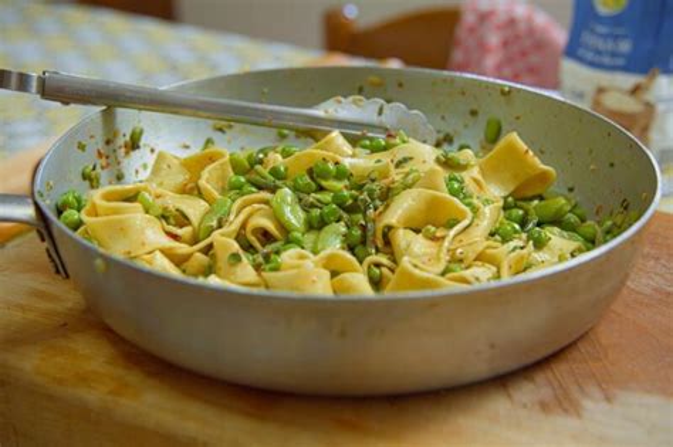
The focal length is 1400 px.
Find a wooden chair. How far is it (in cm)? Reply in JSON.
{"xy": [395, 36], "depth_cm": 140.4}
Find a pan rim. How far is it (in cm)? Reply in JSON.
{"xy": [394, 295], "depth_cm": 67.2}
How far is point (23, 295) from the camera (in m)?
0.820
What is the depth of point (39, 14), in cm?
154.3
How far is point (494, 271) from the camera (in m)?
0.792
